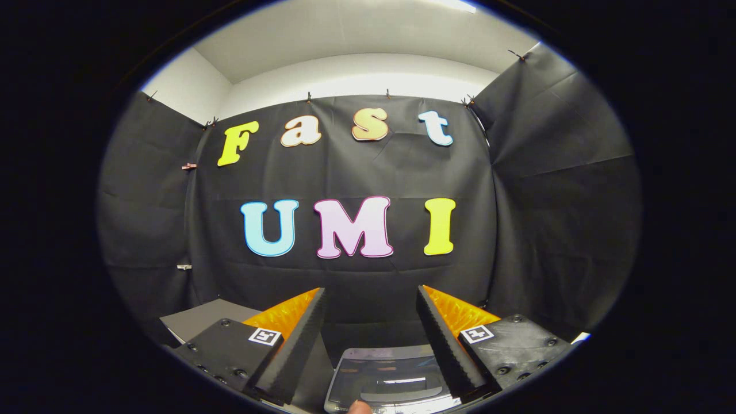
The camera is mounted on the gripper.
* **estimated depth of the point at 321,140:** 86.6 centimeters
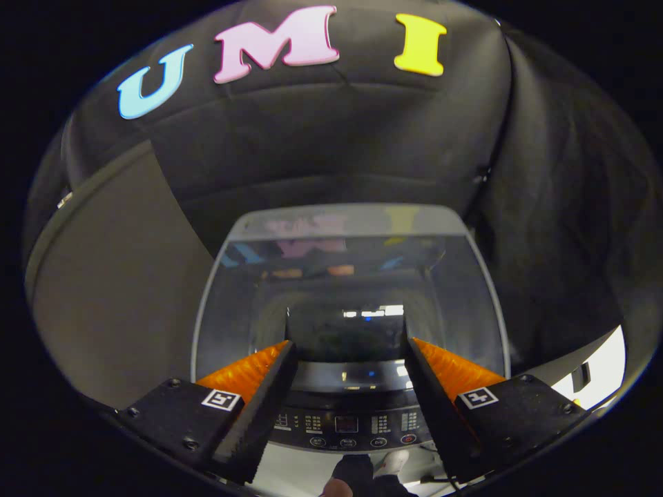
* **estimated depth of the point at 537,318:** 55.5 centimeters
